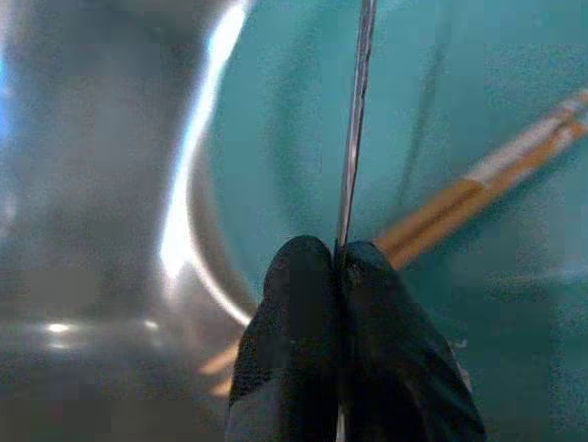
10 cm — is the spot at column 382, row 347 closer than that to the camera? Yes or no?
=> Yes
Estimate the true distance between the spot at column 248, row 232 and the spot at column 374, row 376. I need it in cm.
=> 10.9
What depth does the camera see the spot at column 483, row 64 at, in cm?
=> 14.9
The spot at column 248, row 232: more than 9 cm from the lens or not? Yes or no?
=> Yes
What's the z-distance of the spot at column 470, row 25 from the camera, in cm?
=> 15.4
